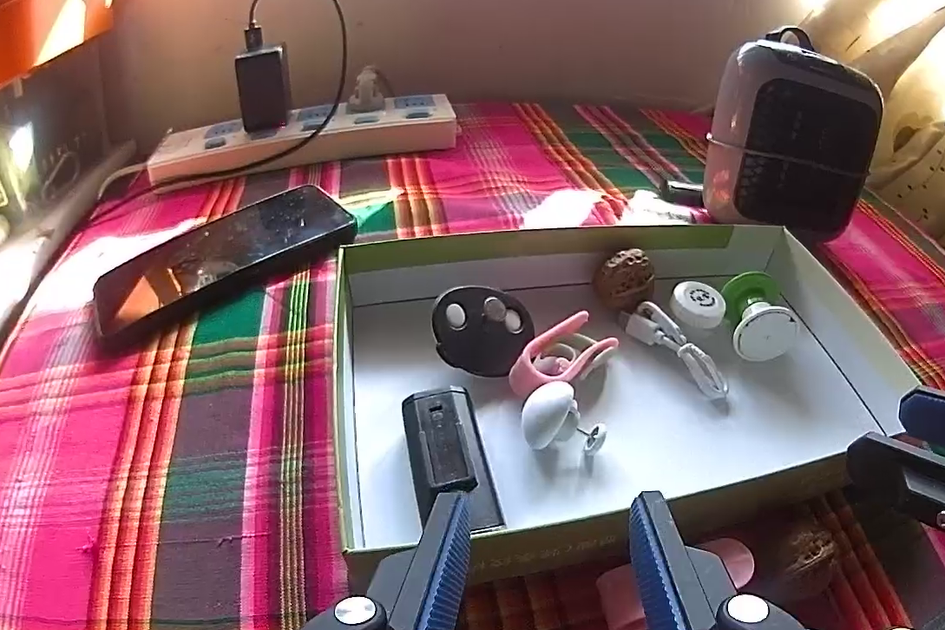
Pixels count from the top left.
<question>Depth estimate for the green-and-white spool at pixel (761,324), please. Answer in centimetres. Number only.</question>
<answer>23.3</answer>
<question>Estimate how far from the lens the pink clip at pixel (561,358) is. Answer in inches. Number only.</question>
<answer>8.3</answer>
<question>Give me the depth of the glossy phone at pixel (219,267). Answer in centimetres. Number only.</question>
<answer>24.5</answer>
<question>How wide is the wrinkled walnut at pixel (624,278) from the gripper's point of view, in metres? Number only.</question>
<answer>0.031</answer>
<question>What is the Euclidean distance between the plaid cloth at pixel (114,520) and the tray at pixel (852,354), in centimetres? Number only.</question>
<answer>34.6</answer>
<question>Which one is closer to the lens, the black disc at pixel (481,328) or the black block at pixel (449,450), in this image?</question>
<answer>black block</answer>
